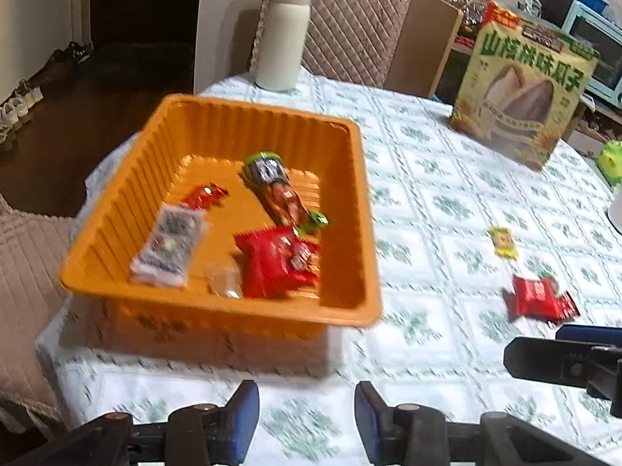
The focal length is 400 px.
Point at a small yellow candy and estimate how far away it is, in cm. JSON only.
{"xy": [503, 242], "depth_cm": 42.1}
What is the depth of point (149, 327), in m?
0.287
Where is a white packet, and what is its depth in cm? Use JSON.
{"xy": [167, 244], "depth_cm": 30.9}
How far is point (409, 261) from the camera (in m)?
0.382
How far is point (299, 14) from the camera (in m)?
0.477
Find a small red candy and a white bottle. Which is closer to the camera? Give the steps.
Small red candy: pixel (206, 197), depth ≈ 36.2 cm
White bottle: pixel (281, 32), depth ≈ 49.6 cm
Compare the depths: 36.2 < 49.6
Closer to the camera: small red candy
